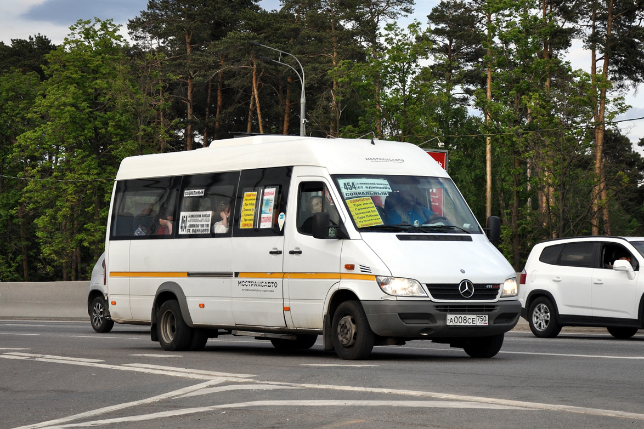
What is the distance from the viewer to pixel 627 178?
4070cm

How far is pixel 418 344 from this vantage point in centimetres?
1568

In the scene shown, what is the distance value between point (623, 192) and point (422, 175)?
70.4 meters

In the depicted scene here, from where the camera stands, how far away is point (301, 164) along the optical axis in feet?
41.2

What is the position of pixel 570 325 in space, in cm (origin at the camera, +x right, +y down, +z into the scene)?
(434, 194, 1790)

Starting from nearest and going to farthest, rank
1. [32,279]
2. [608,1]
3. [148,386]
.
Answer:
[148,386] → [608,1] → [32,279]

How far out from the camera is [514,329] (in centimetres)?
2265

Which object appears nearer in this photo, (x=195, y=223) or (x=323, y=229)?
(x=323, y=229)

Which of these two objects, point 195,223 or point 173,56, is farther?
point 173,56

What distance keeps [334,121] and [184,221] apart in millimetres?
44460

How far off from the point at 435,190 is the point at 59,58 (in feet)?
163

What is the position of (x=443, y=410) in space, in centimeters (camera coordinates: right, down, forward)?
(87, 140, 730)

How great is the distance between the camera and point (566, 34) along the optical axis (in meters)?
49.9

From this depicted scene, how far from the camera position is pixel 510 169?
163ft

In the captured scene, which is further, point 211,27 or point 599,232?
point 211,27

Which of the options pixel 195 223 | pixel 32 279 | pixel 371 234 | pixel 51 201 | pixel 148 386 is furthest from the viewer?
pixel 32 279

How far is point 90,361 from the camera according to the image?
1240cm

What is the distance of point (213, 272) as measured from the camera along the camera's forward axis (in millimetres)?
13530

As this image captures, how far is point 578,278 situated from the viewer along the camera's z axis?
18.0 meters

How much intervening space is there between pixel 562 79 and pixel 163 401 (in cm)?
4218

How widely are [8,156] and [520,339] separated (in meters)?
55.5

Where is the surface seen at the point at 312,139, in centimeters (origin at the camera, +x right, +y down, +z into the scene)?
(-12, -93, 1265)

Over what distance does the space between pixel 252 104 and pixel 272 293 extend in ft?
161
